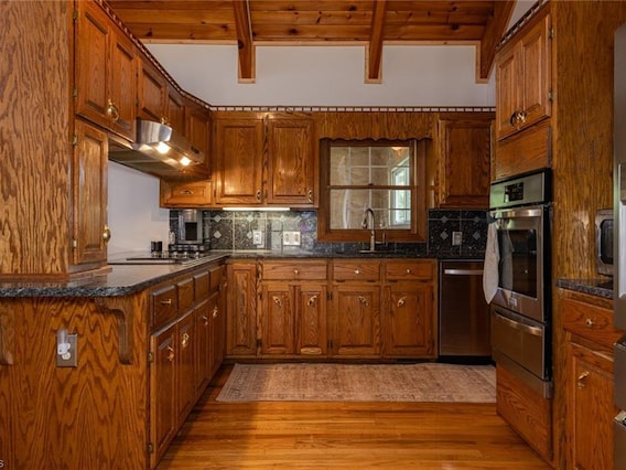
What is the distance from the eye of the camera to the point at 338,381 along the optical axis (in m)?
3.25

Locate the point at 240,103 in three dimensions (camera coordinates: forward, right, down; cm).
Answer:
(421, -72, -132)

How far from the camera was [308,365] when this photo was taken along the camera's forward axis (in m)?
3.65

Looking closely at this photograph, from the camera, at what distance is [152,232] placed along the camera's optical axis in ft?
13.3

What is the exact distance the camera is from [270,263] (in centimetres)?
370

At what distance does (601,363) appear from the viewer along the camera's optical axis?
1.65m

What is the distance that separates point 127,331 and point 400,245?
3049 millimetres

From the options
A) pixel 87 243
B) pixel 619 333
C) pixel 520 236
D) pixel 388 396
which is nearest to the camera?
pixel 619 333

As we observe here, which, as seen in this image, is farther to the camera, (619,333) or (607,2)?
(607,2)

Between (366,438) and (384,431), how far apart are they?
14cm

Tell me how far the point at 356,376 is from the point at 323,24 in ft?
10.8

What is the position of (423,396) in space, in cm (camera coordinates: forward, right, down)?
(296, 78, 113)

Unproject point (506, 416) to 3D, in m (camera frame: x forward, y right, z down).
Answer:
(2.52, 1.15, 1.08)

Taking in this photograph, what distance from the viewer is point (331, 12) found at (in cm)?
405

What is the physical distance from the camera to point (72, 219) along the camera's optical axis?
1.81 m

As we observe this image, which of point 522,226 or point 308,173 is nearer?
point 522,226

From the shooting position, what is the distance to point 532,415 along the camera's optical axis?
218 cm

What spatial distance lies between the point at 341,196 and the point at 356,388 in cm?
195

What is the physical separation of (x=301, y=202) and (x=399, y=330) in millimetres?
1454

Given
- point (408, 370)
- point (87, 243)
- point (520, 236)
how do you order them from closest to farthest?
point (87, 243), point (520, 236), point (408, 370)

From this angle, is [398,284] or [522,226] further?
[398,284]

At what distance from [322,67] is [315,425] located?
131 inches

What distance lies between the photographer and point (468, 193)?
3900mm
